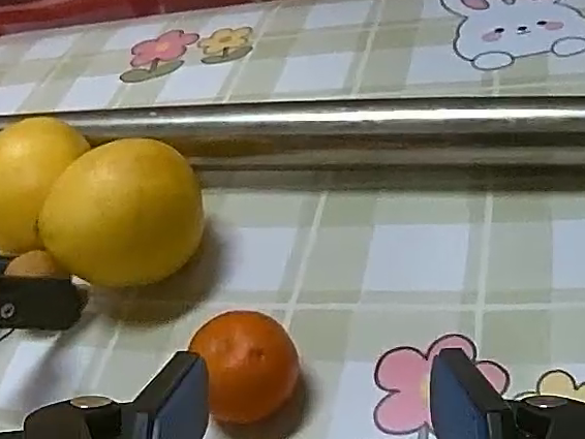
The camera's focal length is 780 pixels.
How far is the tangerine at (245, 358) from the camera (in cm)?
23.7
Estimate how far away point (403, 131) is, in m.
0.29
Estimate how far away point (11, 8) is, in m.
0.70
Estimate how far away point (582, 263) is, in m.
0.25
